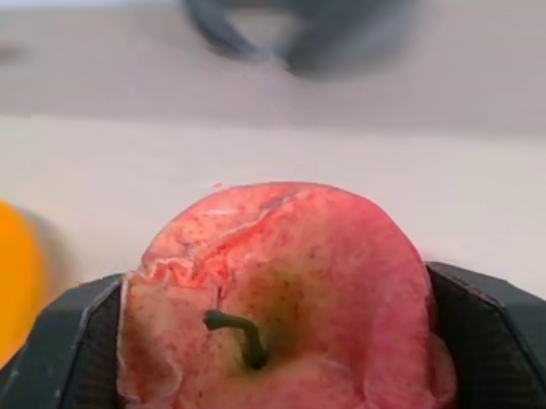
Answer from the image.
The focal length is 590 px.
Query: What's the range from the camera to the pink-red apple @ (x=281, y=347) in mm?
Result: 86
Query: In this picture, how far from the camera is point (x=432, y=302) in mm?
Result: 88
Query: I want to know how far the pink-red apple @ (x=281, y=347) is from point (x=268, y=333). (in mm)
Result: 3
